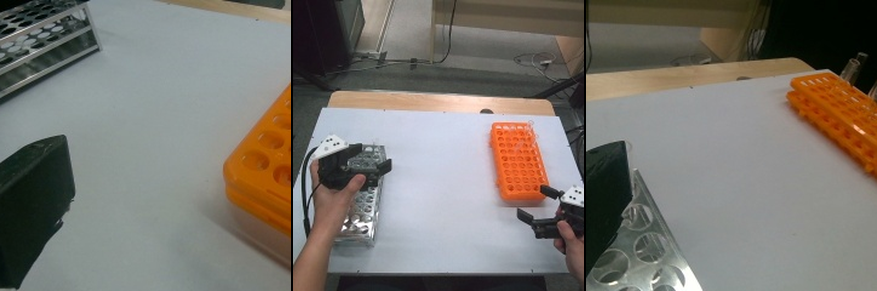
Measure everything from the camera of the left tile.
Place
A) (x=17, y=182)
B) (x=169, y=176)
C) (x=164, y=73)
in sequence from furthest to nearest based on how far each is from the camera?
1. (x=164, y=73)
2. (x=169, y=176)
3. (x=17, y=182)

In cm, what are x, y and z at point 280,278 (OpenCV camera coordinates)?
(8.7, 8.6, 15.8)

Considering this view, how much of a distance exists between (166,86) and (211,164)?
13.8 centimetres

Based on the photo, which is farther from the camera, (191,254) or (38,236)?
(191,254)

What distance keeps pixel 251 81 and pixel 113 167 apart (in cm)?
19.0

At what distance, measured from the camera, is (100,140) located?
29.0cm

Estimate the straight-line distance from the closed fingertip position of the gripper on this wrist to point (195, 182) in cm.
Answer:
11.9

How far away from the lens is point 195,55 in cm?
37.1

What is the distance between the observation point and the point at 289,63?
0.311 m

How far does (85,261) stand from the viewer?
200 mm

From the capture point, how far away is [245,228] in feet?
0.610

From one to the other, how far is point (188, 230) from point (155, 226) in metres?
0.026

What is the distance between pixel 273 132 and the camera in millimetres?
180

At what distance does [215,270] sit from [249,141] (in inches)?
3.59

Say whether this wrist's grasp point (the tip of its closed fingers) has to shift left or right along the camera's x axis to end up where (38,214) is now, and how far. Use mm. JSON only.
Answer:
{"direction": "left", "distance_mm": 53}

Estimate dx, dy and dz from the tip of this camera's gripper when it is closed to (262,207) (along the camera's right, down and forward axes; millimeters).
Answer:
(51, 34, 53)

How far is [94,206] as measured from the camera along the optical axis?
0.763 ft

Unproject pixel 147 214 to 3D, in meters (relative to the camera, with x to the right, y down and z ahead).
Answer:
(0.002, 0.055, 0.215)

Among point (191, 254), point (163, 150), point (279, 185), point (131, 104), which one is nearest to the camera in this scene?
point (279, 185)

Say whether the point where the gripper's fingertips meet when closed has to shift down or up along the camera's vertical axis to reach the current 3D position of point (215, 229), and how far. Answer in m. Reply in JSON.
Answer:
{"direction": "down", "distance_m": 0.057}

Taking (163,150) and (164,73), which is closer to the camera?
(163,150)

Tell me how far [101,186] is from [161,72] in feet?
0.614

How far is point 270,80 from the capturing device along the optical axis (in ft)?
0.973

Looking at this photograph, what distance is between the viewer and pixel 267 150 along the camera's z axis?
0.554ft

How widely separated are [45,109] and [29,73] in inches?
3.00

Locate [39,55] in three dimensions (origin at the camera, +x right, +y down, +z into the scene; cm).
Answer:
(-14.3, -12.4, 38.4)

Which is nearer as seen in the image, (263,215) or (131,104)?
(263,215)
